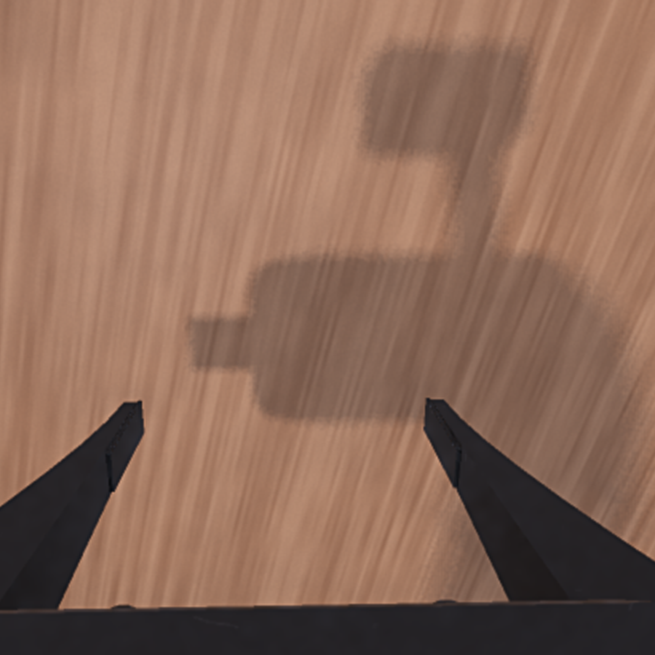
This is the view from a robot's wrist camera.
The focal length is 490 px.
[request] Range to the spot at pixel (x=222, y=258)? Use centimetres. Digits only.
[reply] 17.9
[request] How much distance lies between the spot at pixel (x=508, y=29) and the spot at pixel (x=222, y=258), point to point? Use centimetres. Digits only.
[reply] 12.4
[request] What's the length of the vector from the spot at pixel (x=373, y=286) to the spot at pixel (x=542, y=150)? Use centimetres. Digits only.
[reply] 7.7
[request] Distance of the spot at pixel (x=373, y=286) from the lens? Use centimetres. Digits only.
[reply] 18.9
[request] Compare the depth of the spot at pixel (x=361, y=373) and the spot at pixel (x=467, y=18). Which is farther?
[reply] spot at pixel (x=361, y=373)
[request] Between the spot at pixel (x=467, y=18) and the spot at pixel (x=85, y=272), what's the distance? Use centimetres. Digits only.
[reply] 15.9
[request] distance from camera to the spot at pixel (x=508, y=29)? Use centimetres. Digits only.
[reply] 16.1
